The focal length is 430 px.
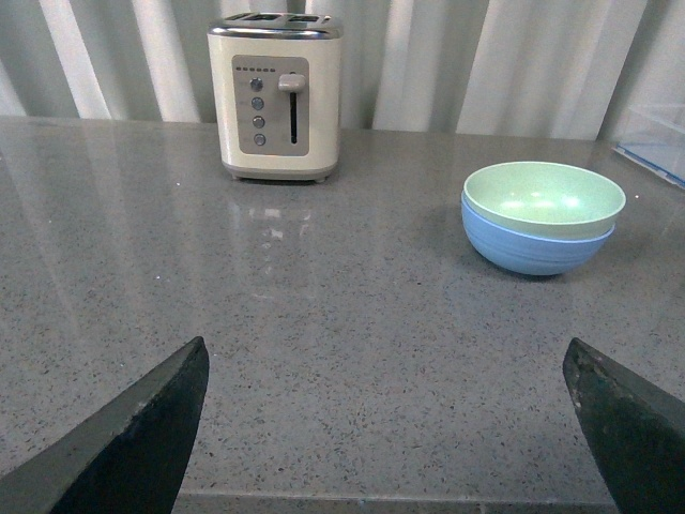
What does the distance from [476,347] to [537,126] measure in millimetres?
634

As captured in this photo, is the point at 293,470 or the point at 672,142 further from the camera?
the point at 672,142

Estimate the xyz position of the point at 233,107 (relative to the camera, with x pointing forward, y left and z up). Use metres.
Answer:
(0.486, 0.124, 0.178)

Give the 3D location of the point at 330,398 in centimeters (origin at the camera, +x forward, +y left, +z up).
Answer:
(27.0, 0.8, -8.6)

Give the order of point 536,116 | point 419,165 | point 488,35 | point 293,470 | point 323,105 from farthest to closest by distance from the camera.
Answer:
point 536,116 → point 488,35 → point 419,165 → point 323,105 → point 293,470

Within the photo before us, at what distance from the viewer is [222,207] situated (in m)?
0.496

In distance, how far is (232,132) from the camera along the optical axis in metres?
0.504

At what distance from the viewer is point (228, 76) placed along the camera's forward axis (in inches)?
18.39

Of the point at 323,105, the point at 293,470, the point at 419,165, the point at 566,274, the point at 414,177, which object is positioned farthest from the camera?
the point at 419,165

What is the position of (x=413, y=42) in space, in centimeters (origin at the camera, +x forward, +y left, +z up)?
(70.9, -11.9, 36.9)

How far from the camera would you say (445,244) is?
1.443 feet

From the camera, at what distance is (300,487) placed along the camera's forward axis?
22.2 centimetres

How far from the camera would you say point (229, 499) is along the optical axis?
0.710 feet

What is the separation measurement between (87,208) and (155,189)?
82 mm

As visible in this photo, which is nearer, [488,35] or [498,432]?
[498,432]

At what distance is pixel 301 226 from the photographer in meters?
0.462

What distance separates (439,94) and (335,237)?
467mm

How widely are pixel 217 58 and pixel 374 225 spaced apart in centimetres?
24.9

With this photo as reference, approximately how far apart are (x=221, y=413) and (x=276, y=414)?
0.034 meters

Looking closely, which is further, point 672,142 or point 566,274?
point 672,142

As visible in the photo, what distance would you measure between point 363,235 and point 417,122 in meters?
0.426

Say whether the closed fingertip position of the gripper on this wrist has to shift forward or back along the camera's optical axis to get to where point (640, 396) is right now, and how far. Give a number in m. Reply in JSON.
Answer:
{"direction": "back", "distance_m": 0.024}

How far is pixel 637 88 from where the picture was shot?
0.751 metres

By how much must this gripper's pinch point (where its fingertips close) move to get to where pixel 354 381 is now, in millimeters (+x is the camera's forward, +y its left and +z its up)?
(181, 1, -57)

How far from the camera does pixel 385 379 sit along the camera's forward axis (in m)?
0.285

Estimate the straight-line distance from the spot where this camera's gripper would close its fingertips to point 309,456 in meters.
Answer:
0.162

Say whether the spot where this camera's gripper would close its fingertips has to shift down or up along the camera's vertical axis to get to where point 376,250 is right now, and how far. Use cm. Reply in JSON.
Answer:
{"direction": "up", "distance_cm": 3.5}
